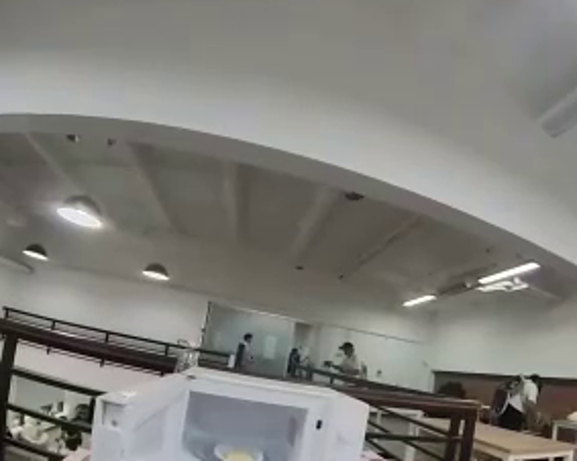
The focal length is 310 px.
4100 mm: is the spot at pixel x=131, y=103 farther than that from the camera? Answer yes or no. no
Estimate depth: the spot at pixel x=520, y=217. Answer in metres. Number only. 1.905
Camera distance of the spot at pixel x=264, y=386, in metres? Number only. 0.614
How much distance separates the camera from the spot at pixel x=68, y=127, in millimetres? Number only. 1705
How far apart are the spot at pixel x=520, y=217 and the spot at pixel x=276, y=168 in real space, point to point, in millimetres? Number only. 1691
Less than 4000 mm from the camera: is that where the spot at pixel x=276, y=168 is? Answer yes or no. yes
